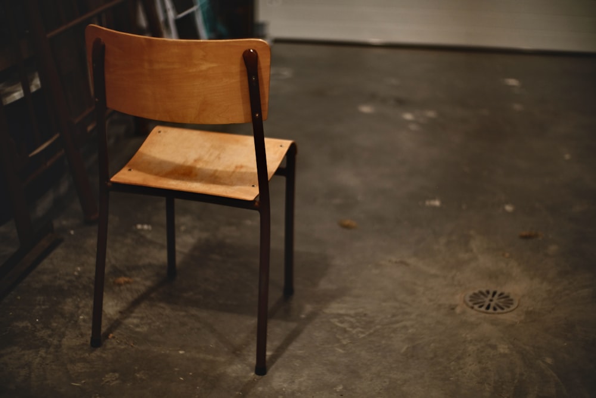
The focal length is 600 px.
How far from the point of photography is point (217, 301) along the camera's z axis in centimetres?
220

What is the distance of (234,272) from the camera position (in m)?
2.37

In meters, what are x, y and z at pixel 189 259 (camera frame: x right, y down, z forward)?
(-0.44, 0.25, 2.45)

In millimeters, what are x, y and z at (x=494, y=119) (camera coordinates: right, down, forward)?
(1309, -528, 3986)

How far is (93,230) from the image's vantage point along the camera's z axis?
8.66 ft

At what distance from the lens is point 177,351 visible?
1946 mm

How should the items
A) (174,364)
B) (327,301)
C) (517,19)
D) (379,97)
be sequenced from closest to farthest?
(174,364), (327,301), (379,97), (517,19)

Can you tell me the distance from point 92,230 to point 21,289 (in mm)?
480

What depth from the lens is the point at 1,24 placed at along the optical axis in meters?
2.50

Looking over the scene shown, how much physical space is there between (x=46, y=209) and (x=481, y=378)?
2.03 meters

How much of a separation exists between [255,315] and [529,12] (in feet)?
14.8

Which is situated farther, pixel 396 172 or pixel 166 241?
pixel 396 172

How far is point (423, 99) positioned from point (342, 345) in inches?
108

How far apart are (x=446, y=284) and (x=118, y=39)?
149 centimetres

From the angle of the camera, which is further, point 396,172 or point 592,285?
point 396,172

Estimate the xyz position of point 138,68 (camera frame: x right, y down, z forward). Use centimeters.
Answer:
(-42, -35, 159)

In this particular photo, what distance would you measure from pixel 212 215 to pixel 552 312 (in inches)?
58.9

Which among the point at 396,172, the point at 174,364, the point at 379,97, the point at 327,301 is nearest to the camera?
the point at 174,364

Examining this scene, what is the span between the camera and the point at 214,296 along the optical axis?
7.31 feet

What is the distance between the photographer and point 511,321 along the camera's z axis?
6.90 ft

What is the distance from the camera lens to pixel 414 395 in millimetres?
1774

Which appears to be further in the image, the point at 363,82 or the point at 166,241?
the point at 363,82

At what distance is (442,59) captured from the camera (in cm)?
530
